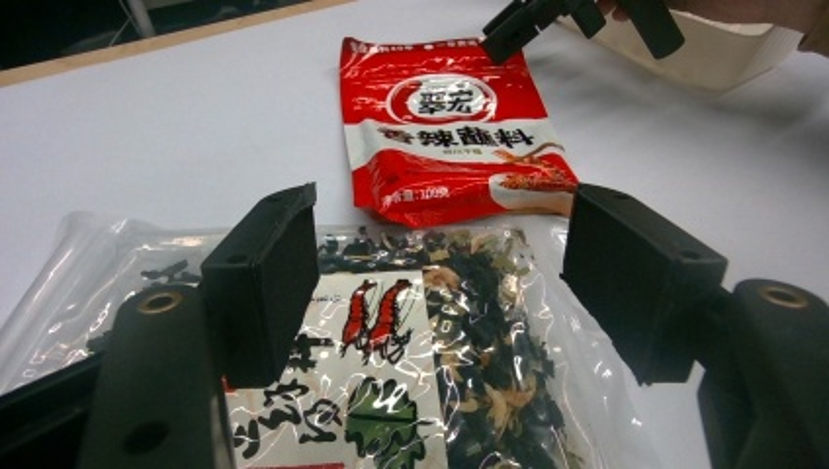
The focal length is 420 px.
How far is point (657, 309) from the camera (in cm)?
7.8
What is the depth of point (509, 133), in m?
0.305
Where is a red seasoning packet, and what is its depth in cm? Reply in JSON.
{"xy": [456, 151], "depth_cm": 28.1}
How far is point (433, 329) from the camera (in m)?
0.176
